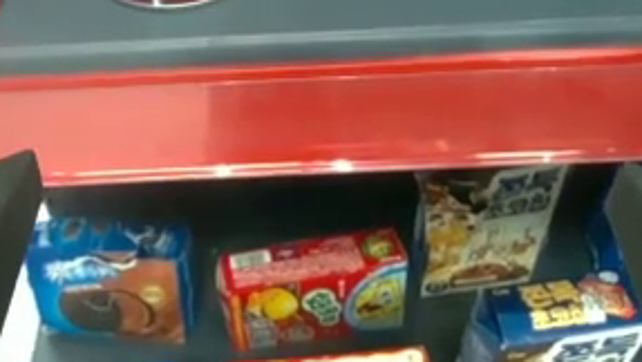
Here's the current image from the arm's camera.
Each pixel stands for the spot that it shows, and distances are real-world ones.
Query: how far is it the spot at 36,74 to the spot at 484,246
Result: 0.420 m
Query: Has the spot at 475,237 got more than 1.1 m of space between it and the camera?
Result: nope
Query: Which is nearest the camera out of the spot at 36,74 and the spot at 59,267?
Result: the spot at 36,74
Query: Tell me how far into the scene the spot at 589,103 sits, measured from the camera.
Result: 0.262 m
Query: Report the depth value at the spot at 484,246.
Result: 0.589 m
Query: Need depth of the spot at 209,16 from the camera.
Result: 0.260 m
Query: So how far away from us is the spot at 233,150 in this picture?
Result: 0.255 m
